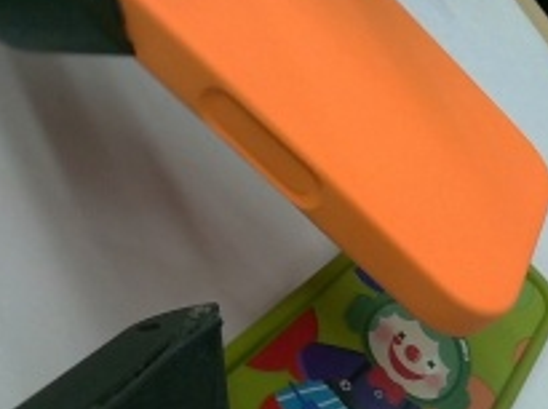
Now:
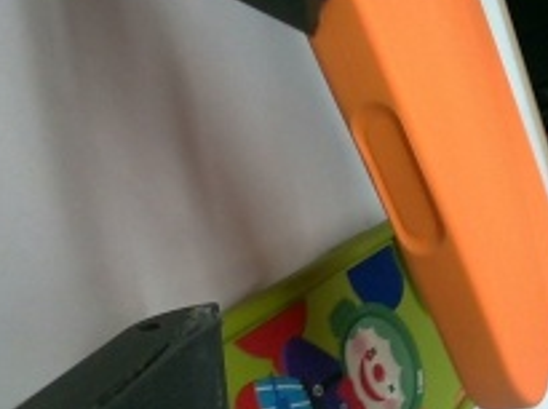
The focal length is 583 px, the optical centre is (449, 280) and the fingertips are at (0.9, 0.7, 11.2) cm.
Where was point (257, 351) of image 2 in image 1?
[271, 365]
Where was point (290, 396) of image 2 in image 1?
[315, 398]
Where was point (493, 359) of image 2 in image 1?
[424, 283]
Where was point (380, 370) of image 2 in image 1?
[414, 350]
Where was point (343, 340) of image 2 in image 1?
[364, 333]
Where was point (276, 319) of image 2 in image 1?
[286, 332]
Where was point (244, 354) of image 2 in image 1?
[257, 371]
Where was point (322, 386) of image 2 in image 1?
[349, 380]
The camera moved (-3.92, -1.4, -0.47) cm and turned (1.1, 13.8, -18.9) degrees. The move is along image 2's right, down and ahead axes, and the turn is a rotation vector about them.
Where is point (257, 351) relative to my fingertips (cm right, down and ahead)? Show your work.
In image 1: (271, 365)
Lens distortion: small
Corrected for the turn = (271, 365) rotated by (-1.1, -13.8, 18.9) degrees = (80, 292)
Shift in x = 80 − 257 = -177 px
Pixels from centre = 80 − 449 = -369 px
Depth = (focal length × move right − pixels from centre × move ahead) ÷ shift = (583 × (-3.92) − (-369) × (-0.47)) ÷ (-177) = (-2285.36 − 173.43) ÷ (-177) = -2458.79 ÷ (-177) = 13.9 cm
Right of the camera = (x − centre x) × depth ÷ focal length = (257 − 449) × 13.9 ÷ 583 = -4.6 cm
Down from the camera = (y − centre y) × depth ÷ focal length = (351 − 280) × 13.9 ÷ 583 = 1.7 cm
From the fingertips = (right, down, depth) − fingertips = (-4.6, 1.7, 13.9) − (0.9, 0.7, 11.2) = (-5.5, 1.0, 2.7) cm
Is that point where the fingertips would close? no
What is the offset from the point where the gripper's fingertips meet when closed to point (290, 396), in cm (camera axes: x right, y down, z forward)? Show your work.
In image 1: (315, 398)
Lens distortion: small
Corrected for the turn = (315, 398) rotated by (-1.1, -13.8, 18.9) degrees = (119, 342)
Shift in x = 119 − 290 = -171 px
Pixels from centre = 119 − 449 = -330 px
Depth = (focal length × move right − pixels from centre × move ahead) ÷ shift = (583 × (-3.92) − (-330) × (-0.47)) ÷ (-171) = (-2285.36 − 155.1) ÷ (-171) = -2440.46 ÷ (-171) = 14.3 cm
Right of the camera = (x − centre x) × depth ÷ focal length = (290 − 449) × 14.3 ÷ 583 = -3.9 cm
Down from the camera = (y − centre y) × depth ÷ focal length = (396 − 280) × 14.3 ÷ 583 = 2.8 cm
From the fingertips = (right, down, depth) − fingertips = (-3.9, 2.8, 14.3) − (0.9, 0.7, 11.2) = (-4.8, 2.1, 3.1) cm
Is that point where the fingertips would close? no
